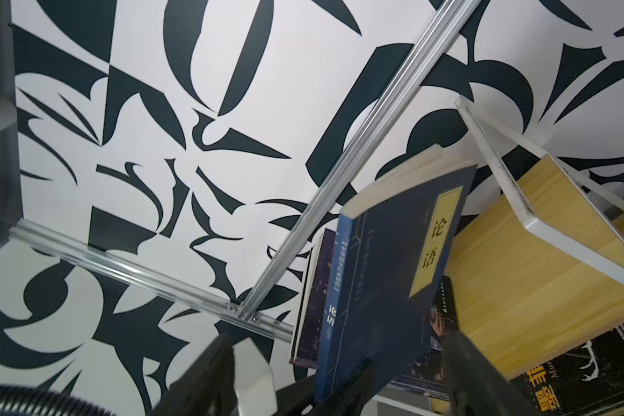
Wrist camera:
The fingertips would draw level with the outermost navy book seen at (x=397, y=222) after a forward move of 0.092 metres.
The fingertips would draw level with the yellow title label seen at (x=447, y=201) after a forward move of 0.124 metres.
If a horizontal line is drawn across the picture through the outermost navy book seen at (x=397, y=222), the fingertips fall below it.
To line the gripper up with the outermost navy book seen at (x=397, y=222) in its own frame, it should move 0.037 metres to the right and 0.025 metres down.
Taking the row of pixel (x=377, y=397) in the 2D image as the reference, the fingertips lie above it.
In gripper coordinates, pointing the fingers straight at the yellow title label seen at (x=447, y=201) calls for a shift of 0.078 metres to the right and 0.032 metres down.
